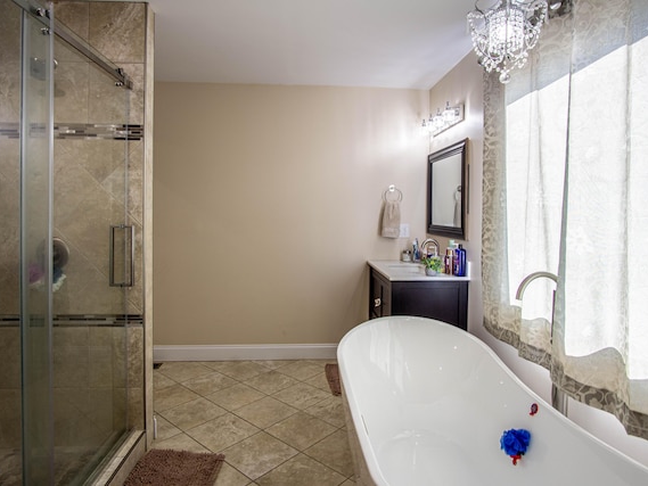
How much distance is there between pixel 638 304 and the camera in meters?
1.12

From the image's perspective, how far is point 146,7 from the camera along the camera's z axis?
213cm

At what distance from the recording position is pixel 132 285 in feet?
7.06

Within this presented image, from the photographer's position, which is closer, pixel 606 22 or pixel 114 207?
pixel 606 22

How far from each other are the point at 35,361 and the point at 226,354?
7.15ft

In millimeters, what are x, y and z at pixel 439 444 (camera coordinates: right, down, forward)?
(573, 1002, 1912)

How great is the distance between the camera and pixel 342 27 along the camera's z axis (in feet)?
7.72

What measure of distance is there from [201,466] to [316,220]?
206 centimetres

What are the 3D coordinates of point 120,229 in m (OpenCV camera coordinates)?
(-1.09, -0.07, 2.10)

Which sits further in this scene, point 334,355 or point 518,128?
point 334,355

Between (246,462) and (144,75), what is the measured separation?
7.11 feet

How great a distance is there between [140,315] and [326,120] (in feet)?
7.27

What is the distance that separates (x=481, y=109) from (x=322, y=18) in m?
1.10

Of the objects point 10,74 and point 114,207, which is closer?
point 10,74

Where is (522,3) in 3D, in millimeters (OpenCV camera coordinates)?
(770, -928, 1485)

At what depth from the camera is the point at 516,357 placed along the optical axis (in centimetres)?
200

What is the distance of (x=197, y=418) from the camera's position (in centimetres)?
253

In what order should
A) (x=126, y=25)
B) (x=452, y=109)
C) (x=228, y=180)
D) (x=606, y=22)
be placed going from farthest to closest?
(x=228, y=180), (x=452, y=109), (x=126, y=25), (x=606, y=22)

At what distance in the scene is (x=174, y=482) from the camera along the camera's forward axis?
75.6 inches

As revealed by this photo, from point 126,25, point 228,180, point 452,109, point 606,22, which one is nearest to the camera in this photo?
point 606,22

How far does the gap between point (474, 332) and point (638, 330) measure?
4.64ft

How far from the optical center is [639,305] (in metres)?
1.12

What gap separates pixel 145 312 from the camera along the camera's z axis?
7.16 ft
